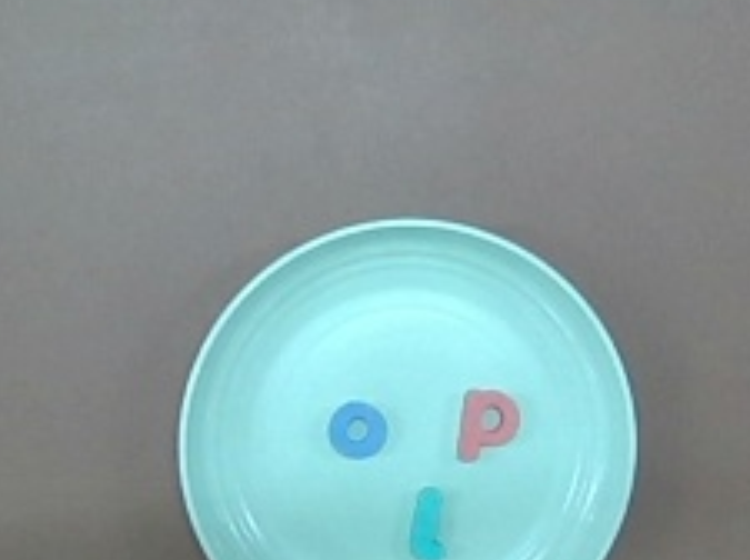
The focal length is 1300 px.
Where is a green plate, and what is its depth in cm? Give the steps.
Pixel: (411, 421)
Opposite edges: (181, 445), (635, 445)
Span in the image = 635 - 181 = 454 px
Actual span ~ 19.6 cm
Depth = focal length * actual span / span in the image = 1300 * 19.6 / 454 = 56.1 cm
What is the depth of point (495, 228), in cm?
57.6
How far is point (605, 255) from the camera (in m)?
0.582
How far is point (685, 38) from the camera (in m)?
0.573
